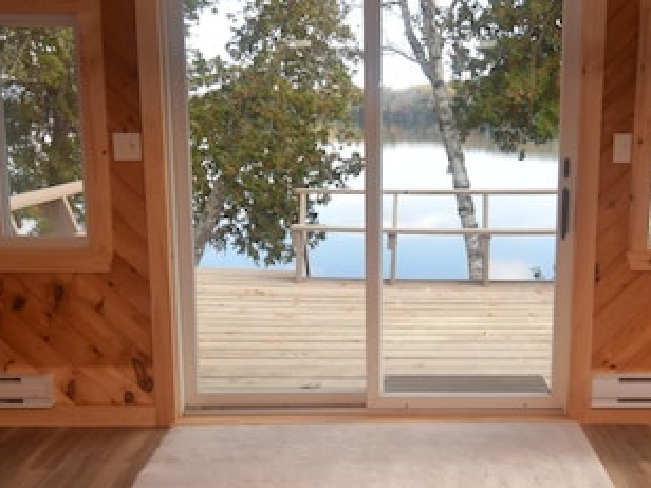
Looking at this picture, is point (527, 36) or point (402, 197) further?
point (402, 197)

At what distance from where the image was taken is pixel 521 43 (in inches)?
154

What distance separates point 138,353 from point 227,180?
1.15 m

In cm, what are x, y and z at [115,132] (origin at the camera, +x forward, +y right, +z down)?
(392, -93, -50)

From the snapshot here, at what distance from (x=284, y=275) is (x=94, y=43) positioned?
3.32 metres

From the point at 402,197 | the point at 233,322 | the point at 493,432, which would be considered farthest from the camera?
the point at 233,322

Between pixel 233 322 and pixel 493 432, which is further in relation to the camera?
pixel 233 322

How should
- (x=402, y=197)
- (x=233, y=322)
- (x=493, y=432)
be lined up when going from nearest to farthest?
(x=493, y=432)
(x=402, y=197)
(x=233, y=322)

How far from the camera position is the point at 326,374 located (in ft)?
15.8

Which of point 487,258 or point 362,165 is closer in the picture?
point 362,165

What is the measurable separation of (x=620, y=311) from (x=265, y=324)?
8.54 feet

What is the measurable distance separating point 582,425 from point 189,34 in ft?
8.54

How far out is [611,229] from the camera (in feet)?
12.5

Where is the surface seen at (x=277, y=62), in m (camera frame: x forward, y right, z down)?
(4.19, -0.22, -0.88)

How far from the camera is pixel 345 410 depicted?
4.11 m

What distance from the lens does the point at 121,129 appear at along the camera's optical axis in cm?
392

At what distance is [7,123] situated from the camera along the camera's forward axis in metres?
4.04

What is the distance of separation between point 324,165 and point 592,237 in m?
1.45

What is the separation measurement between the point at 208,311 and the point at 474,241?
6.49 ft

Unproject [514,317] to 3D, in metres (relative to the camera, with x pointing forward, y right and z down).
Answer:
(5.76, 1.32, 0.52)

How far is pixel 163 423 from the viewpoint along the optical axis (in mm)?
4070

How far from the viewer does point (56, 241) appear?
13.4 ft

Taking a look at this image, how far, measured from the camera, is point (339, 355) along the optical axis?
16.9ft
